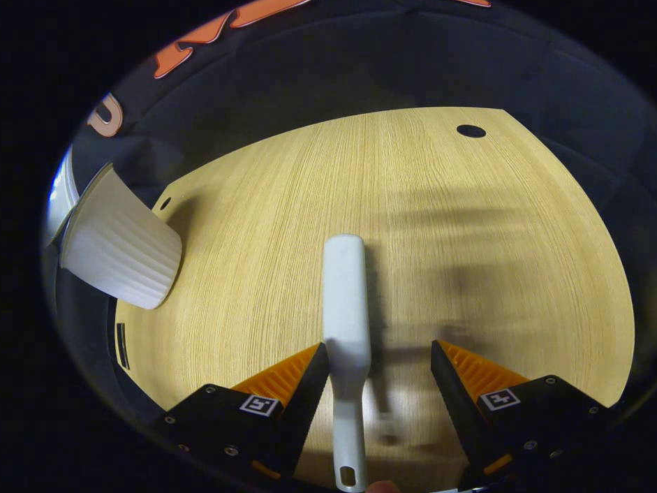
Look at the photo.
How far does the desk at pixel 481,226 sit from pixel 304,202 (centimeters)?
Answer:
22.6cm
How far does pixel 297,216 sit from pixel 513,299 (centimeters)?
Answer:
27.6cm
How far does pixel 218,274 sit from pixel 477,229 (centimeters)?
Answer:
34.5cm
